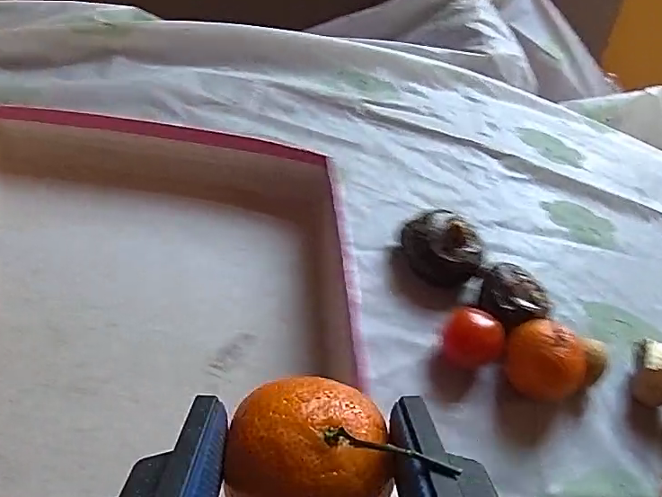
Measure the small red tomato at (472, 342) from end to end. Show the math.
Physical size ≈ 2.7 cm
Edges: (467, 368), (479, 310)
Size in pixels = √((479 − 467)² + (368 − 310)²) = 59 px
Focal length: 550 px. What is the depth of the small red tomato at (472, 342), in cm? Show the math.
Depth = focal length × physical size ÷ size in pixels = 550 × 2.7 ÷ 59 = 25.2 cm
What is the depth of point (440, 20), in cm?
68.5
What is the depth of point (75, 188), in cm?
26.4
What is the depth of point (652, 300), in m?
0.33
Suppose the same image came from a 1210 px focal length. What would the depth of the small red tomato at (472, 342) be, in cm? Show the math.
Depth = focal length × physical size ÷ size in pixels = 1210 × 2.7 ÷ 59 = 55.4 cm
